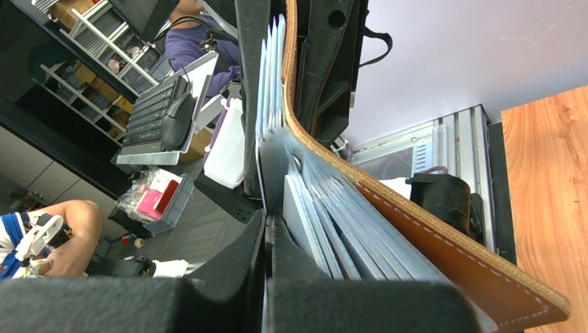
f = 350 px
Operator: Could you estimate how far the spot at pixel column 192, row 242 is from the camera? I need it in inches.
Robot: approximately 116.1 inches
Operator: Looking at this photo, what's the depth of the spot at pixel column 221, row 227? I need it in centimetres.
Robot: approximately 276.6 centimetres
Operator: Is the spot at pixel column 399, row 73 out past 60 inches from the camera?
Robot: no
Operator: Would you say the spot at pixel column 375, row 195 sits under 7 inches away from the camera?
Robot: yes
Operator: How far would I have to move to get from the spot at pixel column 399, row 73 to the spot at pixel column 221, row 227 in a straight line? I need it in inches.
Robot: approximately 92.4 inches
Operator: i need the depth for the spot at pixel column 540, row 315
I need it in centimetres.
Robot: approximately 9.2 centimetres
